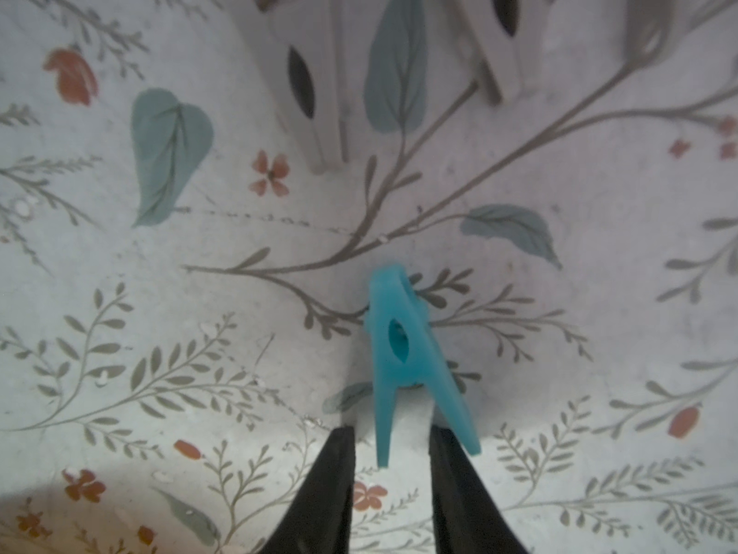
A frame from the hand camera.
### Say the depth of pixel (x=358, y=135).
Close to 73 mm.

### camera to the worktop seen at (x=621, y=297) distance pls
I'd say 77 mm.

### Compute the depth of pixel (x=365, y=314) in camera coordinates.
I'd estimate 88 mm.

